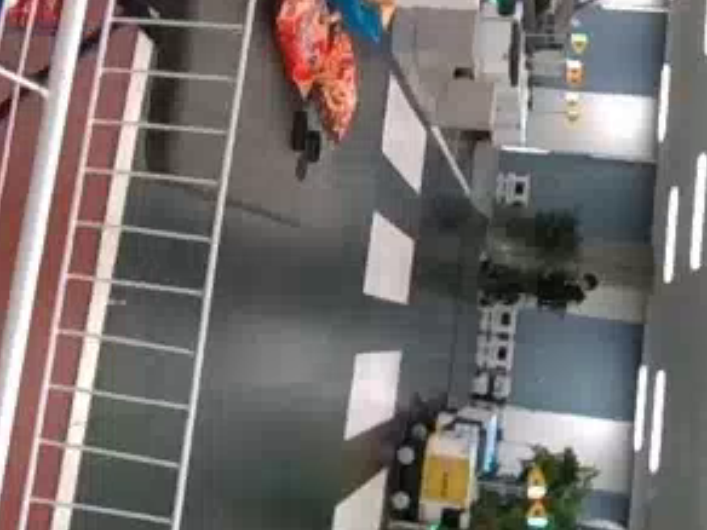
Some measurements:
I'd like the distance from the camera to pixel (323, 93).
1.530 meters.
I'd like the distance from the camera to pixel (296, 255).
4.384 meters.
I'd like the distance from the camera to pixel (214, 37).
1.153 meters.
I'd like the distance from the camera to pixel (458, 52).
6.307 meters.
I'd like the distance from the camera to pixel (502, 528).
7.229 meters.
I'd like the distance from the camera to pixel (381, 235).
5.886 meters.
